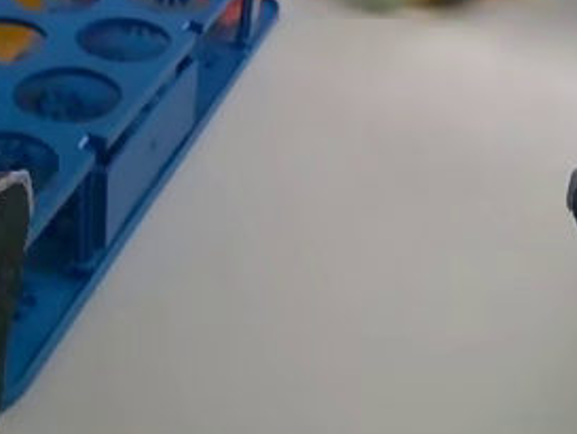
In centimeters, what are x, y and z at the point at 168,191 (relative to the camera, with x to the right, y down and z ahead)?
(-3.8, -0.8, 26.4)

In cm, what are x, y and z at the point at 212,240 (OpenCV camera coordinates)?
(-2.3, 0.7, 25.1)

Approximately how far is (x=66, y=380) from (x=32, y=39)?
4.10 inches

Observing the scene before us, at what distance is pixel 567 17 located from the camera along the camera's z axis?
41.1cm

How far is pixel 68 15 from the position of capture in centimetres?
25.2

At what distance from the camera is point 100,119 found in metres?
0.210

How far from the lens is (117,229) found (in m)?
0.236

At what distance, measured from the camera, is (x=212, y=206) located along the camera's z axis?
26.3 centimetres

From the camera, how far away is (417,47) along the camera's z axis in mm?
366

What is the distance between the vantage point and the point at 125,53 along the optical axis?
25.1 cm

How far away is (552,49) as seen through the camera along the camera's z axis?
0.381 metres

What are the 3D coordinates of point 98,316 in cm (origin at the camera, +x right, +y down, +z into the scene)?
(-5.0, 2.6, 22.0)

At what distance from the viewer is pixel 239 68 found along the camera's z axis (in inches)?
12.79
